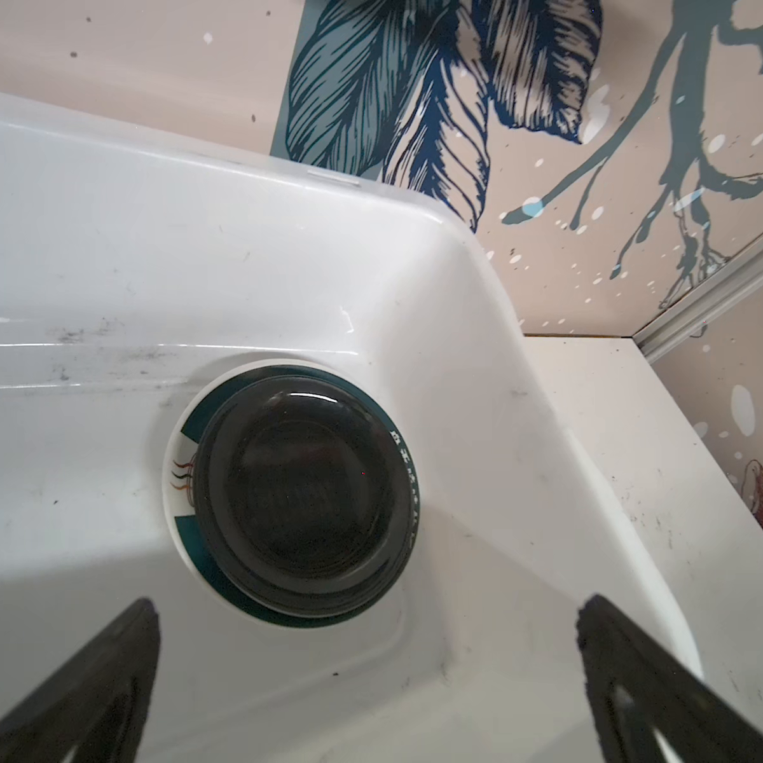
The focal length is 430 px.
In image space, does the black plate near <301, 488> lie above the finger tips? Yes
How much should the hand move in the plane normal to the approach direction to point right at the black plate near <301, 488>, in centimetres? 4.3 centimetres to the left / 11.1 centimetres down
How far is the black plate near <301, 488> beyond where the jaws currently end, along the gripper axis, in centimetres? Approx. 16.9 centimetres
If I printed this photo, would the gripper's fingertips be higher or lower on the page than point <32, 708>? Higher
